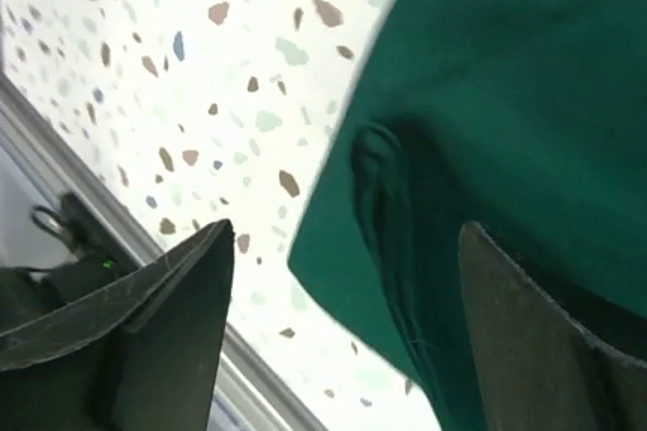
Prompt: from the fingertips, is the drape at (580, 47) under 12 cm away
(yes/no)
Response: Yes.

